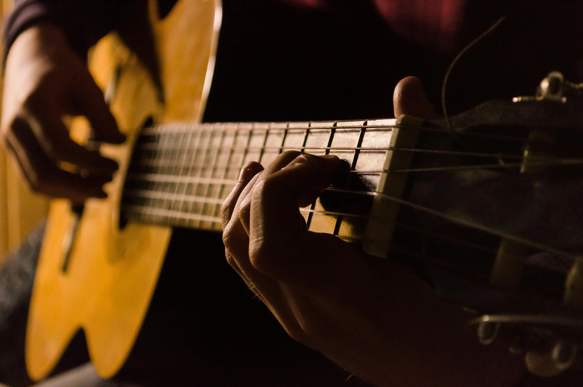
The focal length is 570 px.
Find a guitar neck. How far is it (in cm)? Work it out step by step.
Pixel: (220, 156)
Opposite edges: (129, 175), (383, 163)
Size in the image = √((383 − 129)² + (175 − 163)²) = 254 px
Physical size ≈ 18.0 cm
Distance from the camera = focal length × physical size / size in the image = 570 × 18.0 / 254 = 40.4 cm
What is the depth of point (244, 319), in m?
0.466
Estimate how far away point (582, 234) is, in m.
0.221
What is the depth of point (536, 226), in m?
0.230
